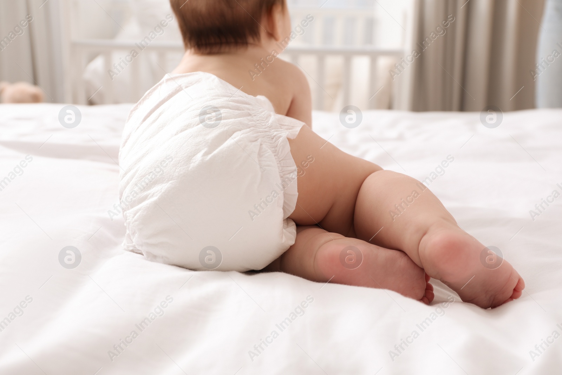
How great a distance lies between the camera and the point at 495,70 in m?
2.63

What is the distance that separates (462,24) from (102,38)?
2.31 m

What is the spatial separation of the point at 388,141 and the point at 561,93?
1.05 meters

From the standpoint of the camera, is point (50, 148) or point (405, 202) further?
point (50, 148)

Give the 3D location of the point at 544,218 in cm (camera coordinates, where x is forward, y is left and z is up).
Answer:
(71, -41, -5)

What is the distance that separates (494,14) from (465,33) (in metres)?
0.17

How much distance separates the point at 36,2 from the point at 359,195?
2983mm

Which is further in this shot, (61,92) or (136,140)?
(61,92)

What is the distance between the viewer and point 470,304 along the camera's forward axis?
492mm

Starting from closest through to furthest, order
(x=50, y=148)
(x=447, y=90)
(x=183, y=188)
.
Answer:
1. (x=183, y=188)
2. (x=50, y=148)
3. (x=447, y=90)

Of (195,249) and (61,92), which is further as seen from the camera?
(61,92)

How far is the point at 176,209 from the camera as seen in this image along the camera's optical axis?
0.54 meters

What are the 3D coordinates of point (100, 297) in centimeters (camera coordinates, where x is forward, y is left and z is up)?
(45, 18, -11)

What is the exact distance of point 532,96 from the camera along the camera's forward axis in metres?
2.60

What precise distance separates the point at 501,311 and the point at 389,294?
124mm

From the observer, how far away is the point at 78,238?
594 mm

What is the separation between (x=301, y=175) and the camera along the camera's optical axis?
1.98 ft

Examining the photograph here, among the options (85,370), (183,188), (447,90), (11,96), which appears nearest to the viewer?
(85,370)

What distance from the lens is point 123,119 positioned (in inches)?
55.7

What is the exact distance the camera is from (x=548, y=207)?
29.6 inches

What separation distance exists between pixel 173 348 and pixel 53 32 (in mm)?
3088

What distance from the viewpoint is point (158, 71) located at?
108 inches

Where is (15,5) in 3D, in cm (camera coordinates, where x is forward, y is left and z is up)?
(279, 163, 112)
